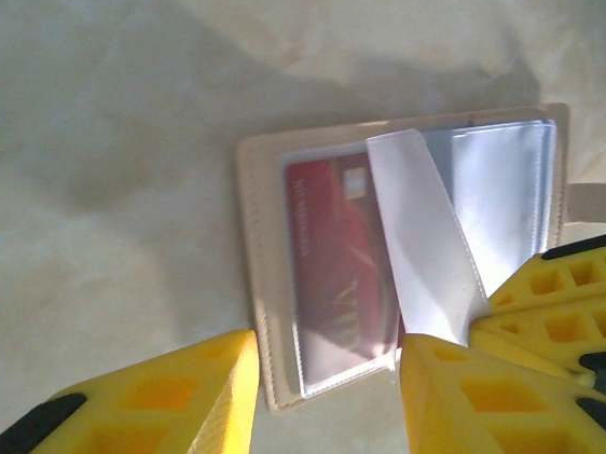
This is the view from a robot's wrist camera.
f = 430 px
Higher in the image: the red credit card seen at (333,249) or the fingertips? The red credit card seen at (333,249).
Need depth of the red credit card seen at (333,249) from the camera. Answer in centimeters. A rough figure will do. ~16 cm.
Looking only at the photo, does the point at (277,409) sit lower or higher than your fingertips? Lower.
